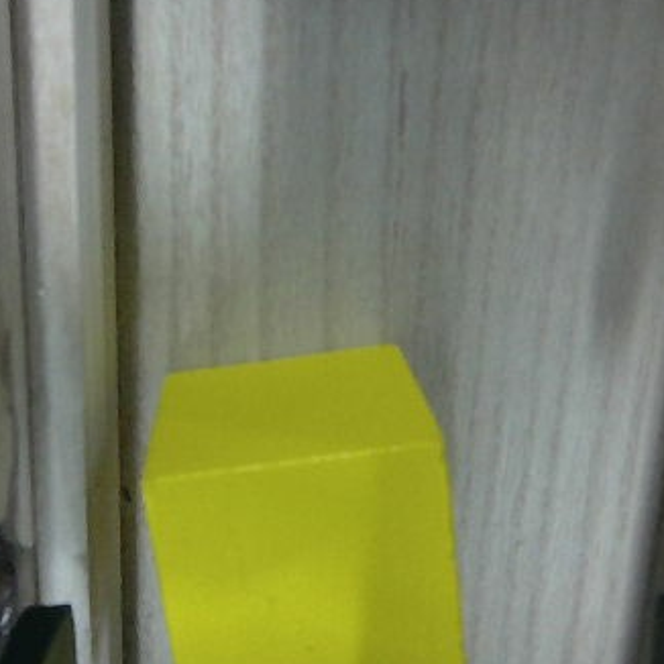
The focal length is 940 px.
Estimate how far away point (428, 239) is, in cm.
19.1
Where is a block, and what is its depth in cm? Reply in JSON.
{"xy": [294, 473], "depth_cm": 15.0}
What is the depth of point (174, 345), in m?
0.193
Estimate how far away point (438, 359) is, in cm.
19.8
